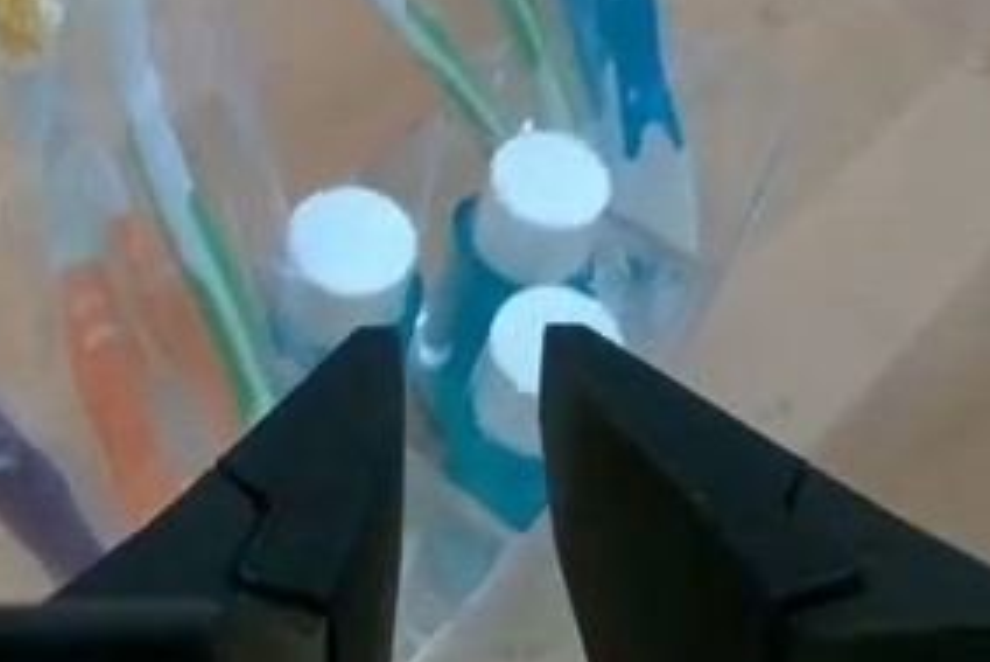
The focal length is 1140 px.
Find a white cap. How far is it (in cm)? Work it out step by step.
Location: (547, 194)
Edges: (488, 191), (595, 224)
Span in the image = √((595 - 488)² + (224 - 191)²) = 112 px
Physical span ≈ 2.0 cm
Depth = focal length × physical span / span in the image = 1140 × 2.0 / 112 = 20.4 cm
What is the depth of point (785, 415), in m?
0.285
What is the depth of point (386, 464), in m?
0.078
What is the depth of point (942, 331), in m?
0.304
